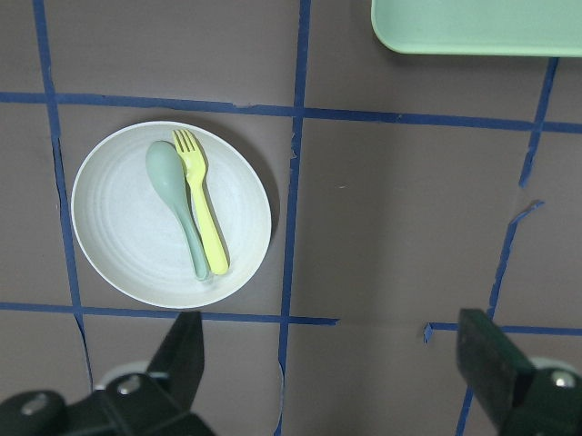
**With the round off-white plate near (130,236) held fixed, is a leftward move what the gripper needs to line up with it?**
yes

**Hey, the gripper's getting a bit close to the smooth mint-green tray near (516,27) — which way should it scoot sideways to back off?**
left

**State whether the smooth mint-green tray near (516,27) lies to the right or left of the slim pale-yellow plastic fork near (186,144) as seen in the image.**
right

**For reaching the smooth mint-green tray near (516,27), does the slim pale-yellow plastic fork near (186,144) go up or down in the picture?**
up

**Toward the round off-white plate near (130,236) in the image: is the slim pale-yellow plastic fork near (186,144) moved up or down?**
down

